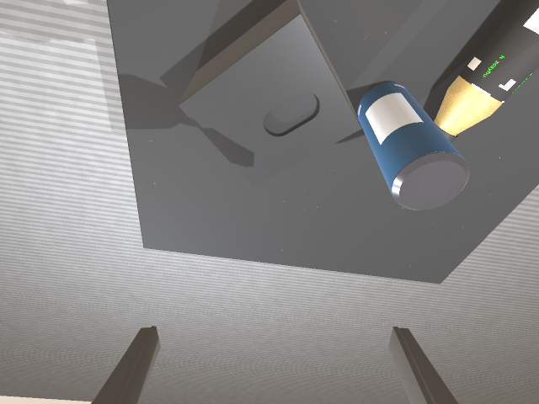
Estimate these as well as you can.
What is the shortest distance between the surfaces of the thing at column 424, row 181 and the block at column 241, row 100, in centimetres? 1.7
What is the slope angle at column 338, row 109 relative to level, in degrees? 0
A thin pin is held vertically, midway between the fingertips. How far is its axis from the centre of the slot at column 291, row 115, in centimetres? 2.5
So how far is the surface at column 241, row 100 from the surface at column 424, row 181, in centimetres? 14.8
